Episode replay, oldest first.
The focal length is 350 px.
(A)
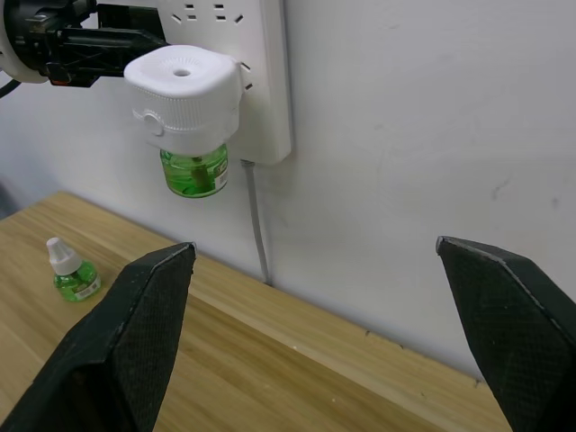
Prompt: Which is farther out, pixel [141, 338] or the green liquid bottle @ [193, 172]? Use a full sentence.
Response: Of the pair pixel [141, 338] and the green liquid bottle @ [193, 172], the one farther out is the green liquid bottle @ [193, 172].

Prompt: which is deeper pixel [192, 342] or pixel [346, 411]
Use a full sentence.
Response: In this photo, of pixel [192, 342] and pixel [346, 411], the more distant one is pixel [192, 342].

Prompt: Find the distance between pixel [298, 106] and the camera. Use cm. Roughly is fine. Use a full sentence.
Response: Seen from the camera, pixel [298, 106] lies at a depth of 27 cm.

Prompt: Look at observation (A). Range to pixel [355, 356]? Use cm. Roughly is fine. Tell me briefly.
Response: The camera depth at pixel [355, 356] is 32 cm.

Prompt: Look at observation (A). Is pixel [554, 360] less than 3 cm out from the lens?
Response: No.

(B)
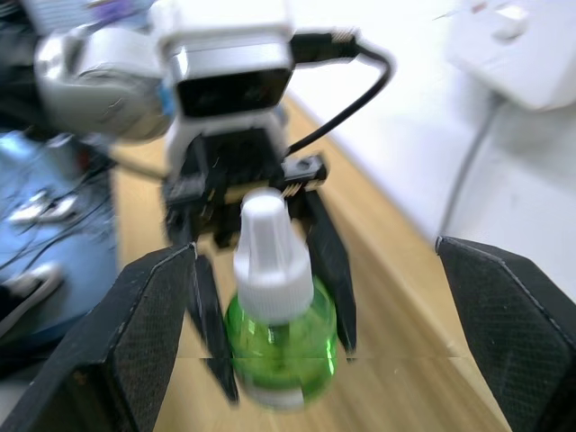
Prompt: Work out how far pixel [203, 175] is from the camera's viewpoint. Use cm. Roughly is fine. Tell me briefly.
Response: The range from the camera to pixel [203, 175] is 15 cm.

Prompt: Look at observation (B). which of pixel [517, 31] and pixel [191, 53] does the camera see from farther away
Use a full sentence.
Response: Looking at pixel [517, 31] and pixel [191, 53], the one further back is pixel [517, 31].

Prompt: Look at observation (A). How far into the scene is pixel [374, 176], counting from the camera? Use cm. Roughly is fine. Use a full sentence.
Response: Relative to the camera, pixel [374, 176] sits at a depth of 27 cm.

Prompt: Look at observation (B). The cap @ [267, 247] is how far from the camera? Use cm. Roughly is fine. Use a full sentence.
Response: The distance between the lens and the cap @ [267, 247] is 10 cm.

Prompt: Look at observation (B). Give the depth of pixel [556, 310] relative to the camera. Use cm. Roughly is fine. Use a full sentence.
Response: The estimated depth of pixel [556, 310] from the camera is 6 cm.

